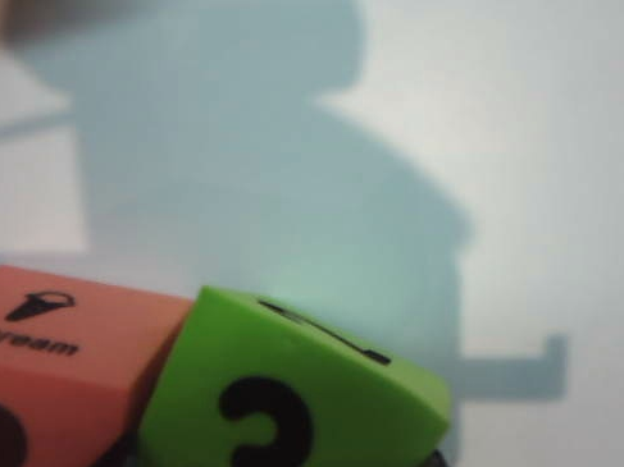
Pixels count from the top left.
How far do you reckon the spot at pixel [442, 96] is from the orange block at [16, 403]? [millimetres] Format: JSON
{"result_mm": 112}
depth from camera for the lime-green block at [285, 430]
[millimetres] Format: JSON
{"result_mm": 92}
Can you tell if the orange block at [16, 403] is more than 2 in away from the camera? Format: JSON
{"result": true}
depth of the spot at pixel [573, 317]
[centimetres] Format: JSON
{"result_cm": 15.5}
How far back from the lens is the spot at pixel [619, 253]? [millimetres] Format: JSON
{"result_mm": 152}
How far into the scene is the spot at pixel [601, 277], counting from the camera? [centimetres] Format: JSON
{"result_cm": 15.3}
